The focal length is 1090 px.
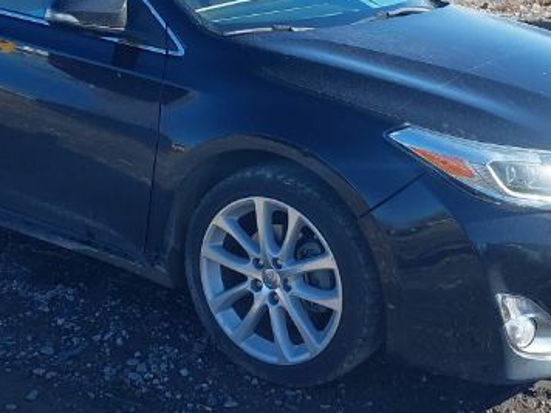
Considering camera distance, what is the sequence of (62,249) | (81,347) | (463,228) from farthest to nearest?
(62,249), (81,347), (463,228)

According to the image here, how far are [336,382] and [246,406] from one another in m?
0.35

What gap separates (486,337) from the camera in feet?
11.5

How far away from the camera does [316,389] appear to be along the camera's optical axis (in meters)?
3.88

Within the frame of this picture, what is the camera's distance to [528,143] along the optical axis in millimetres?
3598

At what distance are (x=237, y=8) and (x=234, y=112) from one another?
0.67 m

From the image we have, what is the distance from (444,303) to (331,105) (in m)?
0.75

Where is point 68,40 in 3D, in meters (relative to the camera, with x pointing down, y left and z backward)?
(-0.65, 0.81, -4.20)

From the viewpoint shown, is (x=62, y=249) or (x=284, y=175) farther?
(x=62, y=249)

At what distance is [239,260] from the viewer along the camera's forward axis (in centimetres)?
388

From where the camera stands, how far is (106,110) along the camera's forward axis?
409 cm

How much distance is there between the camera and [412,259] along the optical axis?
3.52 metres

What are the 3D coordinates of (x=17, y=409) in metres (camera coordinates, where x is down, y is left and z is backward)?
(0.68, 0.87, -3.66)

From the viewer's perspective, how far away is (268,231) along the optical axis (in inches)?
149

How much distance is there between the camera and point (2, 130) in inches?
172

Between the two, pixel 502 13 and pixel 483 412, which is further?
pixel 502 13

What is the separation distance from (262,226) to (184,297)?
898mm

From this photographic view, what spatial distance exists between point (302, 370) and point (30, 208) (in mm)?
1367

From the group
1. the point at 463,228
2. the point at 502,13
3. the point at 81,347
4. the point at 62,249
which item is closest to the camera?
the point at 463,228

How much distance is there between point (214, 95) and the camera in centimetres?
385

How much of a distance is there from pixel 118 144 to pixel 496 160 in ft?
4.61

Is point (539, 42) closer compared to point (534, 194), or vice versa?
point (534, 194)

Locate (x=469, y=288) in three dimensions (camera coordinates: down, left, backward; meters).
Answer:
(0.25, -0.60, -3.48)
